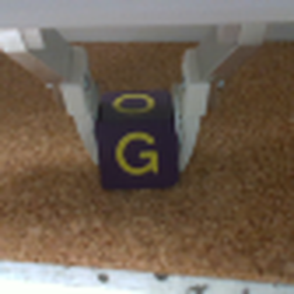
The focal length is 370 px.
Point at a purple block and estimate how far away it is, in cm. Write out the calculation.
Location: (134, 134)
Opposite edges: (99, 140), (176, 140)
Apparent span = 176 − 99 = 77 px
Real span ≈ 3.5 cm
Distance = focal length × real span / apparent span = 370 × 3.5 / 77 = 16.8 cm
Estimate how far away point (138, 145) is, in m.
0.167
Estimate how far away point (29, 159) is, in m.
0.194
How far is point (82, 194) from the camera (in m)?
0.167
